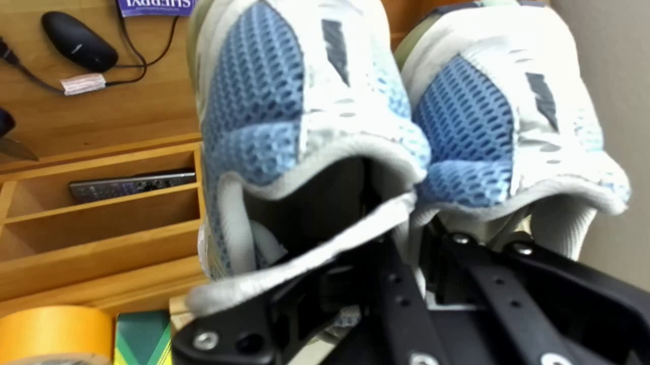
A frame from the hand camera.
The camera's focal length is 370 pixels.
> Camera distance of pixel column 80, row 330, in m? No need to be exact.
The distance between the lens and pixel column 80, row 330 is 0.38 meters.
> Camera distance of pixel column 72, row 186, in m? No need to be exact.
The distance between the lens and pixel column 72, row 186 is 0.58 meters.
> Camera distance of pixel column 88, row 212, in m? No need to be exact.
The distance between the lens and pixel column 88, row 212 is 0.53 meters.
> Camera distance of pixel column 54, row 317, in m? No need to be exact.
The distance between the lens and pixel column 54, row 317 is 0.37 meters.
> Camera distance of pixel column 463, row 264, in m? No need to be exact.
The distance between the lens and pixel column 463, row 264 is 0.11 meters.
